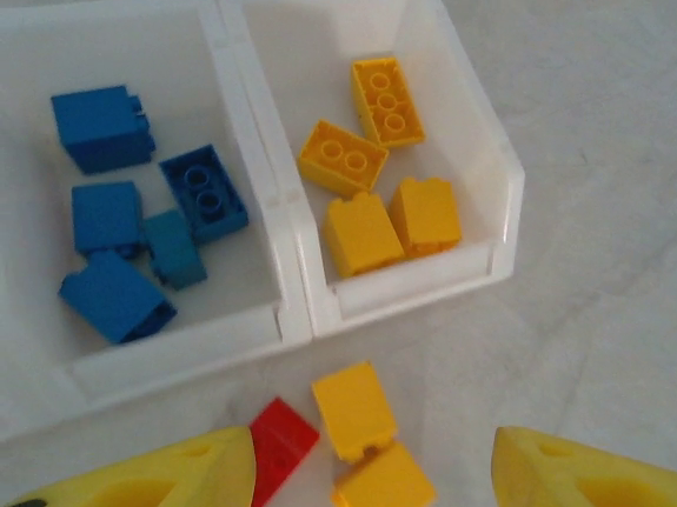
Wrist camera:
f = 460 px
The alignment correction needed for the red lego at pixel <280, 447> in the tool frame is 0.045 meters to the left and 0.103 meters down.
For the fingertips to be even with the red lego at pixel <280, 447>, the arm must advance 0.100 meters.
